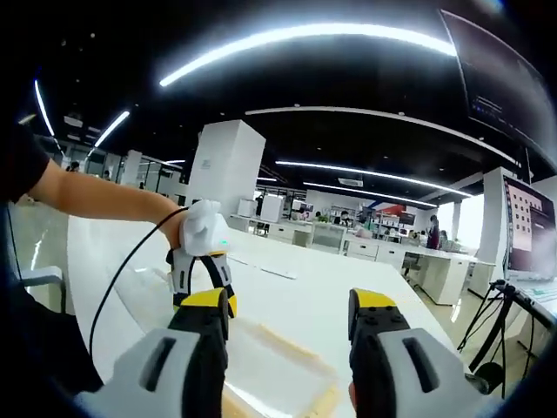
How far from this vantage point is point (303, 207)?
17.198 feet

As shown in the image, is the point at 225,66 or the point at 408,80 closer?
the point at 408,80

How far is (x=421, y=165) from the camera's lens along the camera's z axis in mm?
3448

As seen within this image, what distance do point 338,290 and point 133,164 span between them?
706.4 cm

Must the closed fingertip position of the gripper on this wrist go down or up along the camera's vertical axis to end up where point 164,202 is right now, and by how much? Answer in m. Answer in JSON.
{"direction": "up", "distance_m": 0.071}

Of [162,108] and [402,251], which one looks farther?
[162,108]

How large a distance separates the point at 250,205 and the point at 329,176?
2.85 metres

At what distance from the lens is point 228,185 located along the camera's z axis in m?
3.23

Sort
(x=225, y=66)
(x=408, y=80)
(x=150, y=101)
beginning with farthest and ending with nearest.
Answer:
(x=150, y=101)
(x=225, y=66)
(x=408, y=80)

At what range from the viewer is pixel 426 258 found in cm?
259.9

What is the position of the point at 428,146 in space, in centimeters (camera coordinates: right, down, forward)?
(277.6, -129.6, 267.6)

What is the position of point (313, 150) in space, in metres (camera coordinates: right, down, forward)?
(0.641, -1.553, 4.394)

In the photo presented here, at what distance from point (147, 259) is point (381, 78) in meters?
2.78

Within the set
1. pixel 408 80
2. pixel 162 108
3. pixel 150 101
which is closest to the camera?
pixel 408 80

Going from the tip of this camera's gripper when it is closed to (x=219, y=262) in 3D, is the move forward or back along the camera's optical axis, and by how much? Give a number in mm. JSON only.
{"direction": "forward", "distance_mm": 144}

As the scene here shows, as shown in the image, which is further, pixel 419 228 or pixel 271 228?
pixel 419 228

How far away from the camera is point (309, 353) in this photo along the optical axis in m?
0.22

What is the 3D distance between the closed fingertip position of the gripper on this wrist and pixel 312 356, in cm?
18.9

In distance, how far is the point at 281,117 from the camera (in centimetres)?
319.5

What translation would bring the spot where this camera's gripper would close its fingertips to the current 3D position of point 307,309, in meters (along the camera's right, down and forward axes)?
(0.033, 0.167, 0.250)

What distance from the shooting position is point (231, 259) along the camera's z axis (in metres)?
0.65

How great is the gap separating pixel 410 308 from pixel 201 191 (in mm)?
3688

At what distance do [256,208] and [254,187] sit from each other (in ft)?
3.00

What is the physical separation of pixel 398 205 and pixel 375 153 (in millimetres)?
2232

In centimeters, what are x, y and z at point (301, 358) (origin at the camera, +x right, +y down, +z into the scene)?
(2.0, 21.8, 21.0)

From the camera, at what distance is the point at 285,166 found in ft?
17.50

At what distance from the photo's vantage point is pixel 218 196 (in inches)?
125.04
